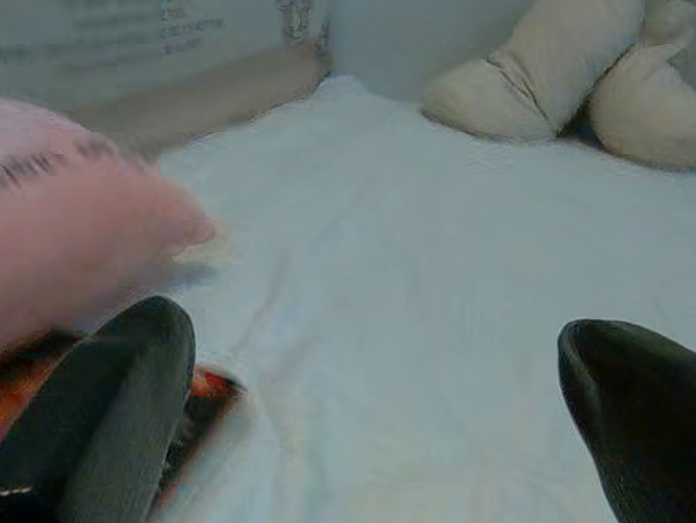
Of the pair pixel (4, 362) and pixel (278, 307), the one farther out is pixel (278, 307).
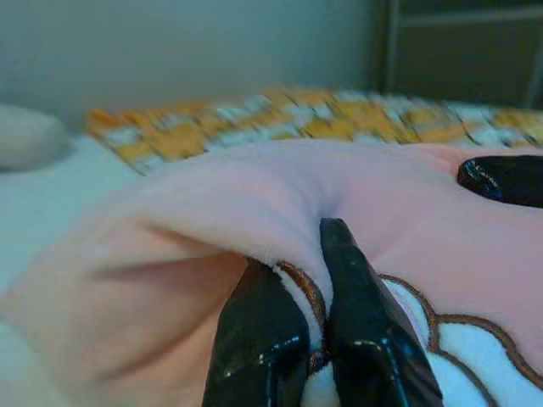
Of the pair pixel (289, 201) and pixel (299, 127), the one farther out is pixel (299, 127).
